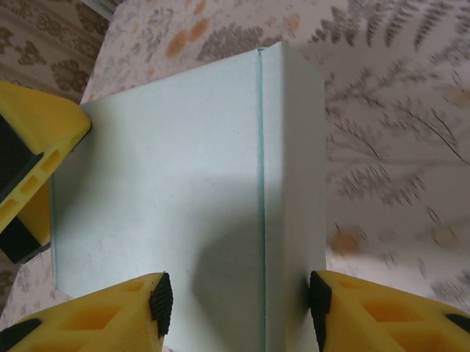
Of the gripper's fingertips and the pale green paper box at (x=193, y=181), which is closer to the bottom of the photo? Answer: the gripper's fingertips
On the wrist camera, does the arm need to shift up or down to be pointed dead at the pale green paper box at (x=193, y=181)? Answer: up
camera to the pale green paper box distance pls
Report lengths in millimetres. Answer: 99 millimeters
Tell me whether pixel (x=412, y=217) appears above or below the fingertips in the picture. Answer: above
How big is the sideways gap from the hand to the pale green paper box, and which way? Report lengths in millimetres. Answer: 16 millimeters to the left
